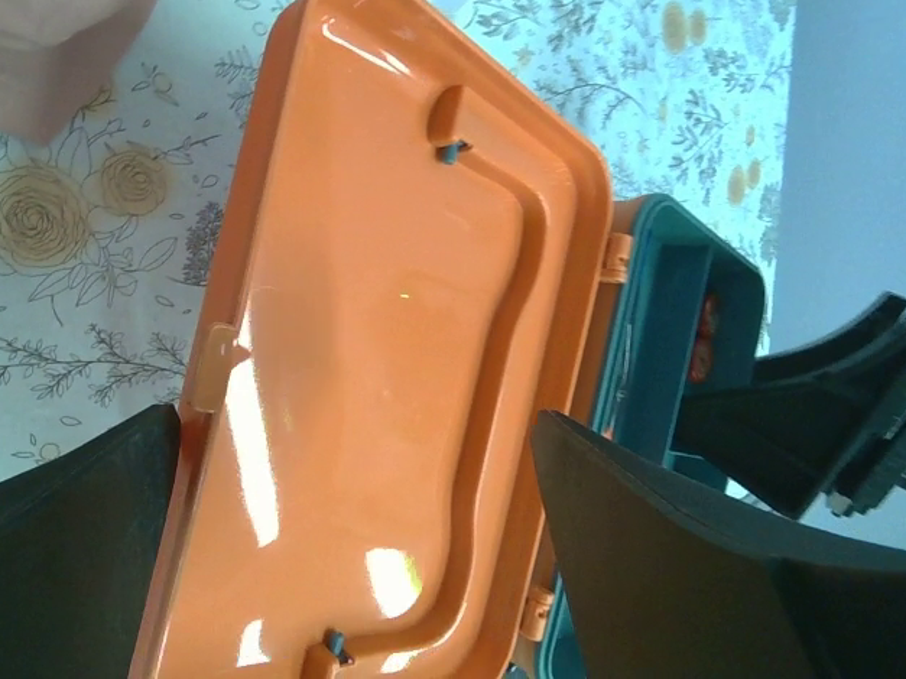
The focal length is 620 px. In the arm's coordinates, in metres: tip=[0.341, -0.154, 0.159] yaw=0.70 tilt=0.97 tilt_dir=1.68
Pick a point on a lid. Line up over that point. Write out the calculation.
Lid: pixel (387, 347)
Where the gripper would land: (299, 398)
Offset right in the picture: about 0.032 m
Offset up in the picture: about 0.011 m
Picture right, in the arm's axes = (cos(yaw), sin(yaw)) = (cos(0.70), sin(0.70)) = (0.765, 0.644)
Picture up, in the arm's axes = (-sin(yaw), cos(yaw)) = (-0.644, 0.765)
Move = offset right * picture right + offset up * picture up = 0.032 * (0.765, 0.644) + 0.011 * (-0.644, 0.765) = (0.017, 0.029) m
Target = tip + move = (0.341, -0.154) + (0.017, 0.029) = (0.358, -0.125) m
Distance to move = sqrt(0.017^2 + 0.029^2) = 0.034 m
Lined up already (within 0.02 m)? 0.034 >= 0.02, so no
